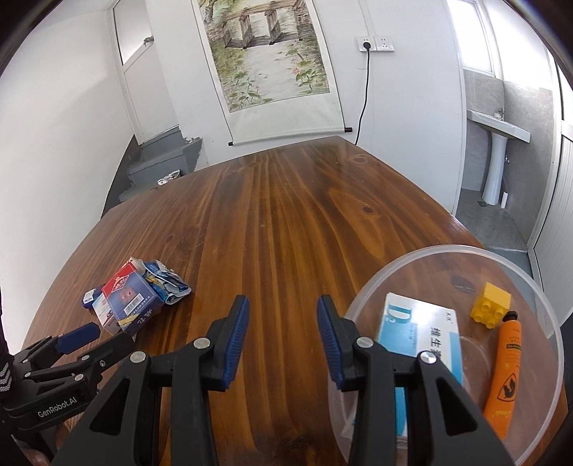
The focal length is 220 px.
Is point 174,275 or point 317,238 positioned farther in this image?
point 317,238

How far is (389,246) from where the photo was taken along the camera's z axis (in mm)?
238

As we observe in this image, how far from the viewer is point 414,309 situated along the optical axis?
13.6cm

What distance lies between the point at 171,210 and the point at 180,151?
1.062 meters

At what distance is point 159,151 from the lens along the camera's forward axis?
5.320ft

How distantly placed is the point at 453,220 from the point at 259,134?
1210 mm

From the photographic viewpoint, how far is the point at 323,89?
892 millimetres

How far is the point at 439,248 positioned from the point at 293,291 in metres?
0.155

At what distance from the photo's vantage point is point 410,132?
33.49 inches

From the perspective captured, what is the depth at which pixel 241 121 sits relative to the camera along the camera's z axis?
1.187 metres

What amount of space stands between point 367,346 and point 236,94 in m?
1.397

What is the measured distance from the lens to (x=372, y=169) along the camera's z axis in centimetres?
40.9

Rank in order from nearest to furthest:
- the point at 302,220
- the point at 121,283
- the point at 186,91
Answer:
1. the point at 121,283
2. the point at 302,220
3. the point at 186,91

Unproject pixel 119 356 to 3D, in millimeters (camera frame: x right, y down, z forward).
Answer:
(-125, 85, 118)

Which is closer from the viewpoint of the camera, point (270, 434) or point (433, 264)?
point (270, 434)

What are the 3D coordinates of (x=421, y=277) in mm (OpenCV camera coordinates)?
(131, 31, 176)

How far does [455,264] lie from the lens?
0.541ft

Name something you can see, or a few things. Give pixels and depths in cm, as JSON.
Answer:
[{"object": "light blue medicine box", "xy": [419, 326], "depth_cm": 12.2}]
